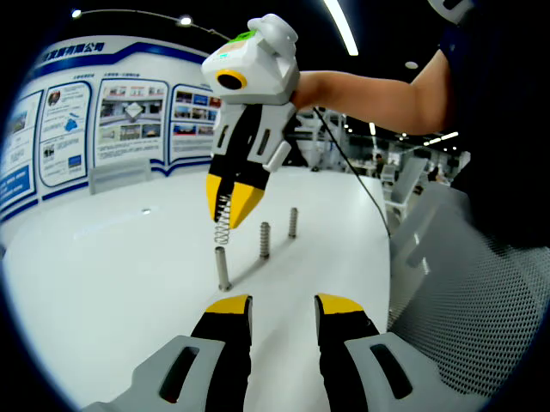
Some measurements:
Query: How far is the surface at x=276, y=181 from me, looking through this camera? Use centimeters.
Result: Depth: 93.7 centimeters.
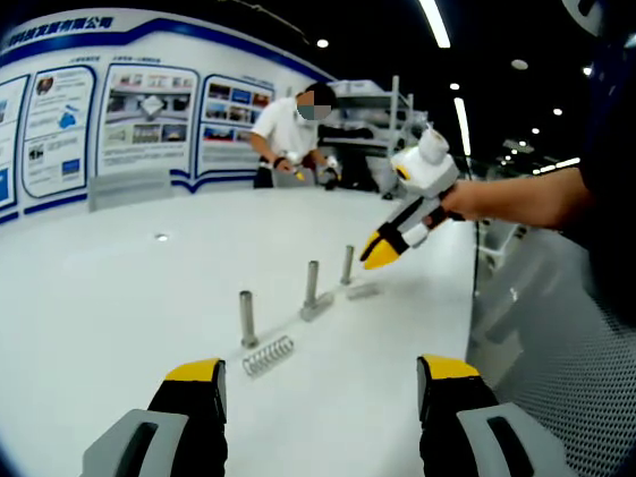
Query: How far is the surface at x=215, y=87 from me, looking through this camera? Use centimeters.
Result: Depth: 192.8 centimeters.
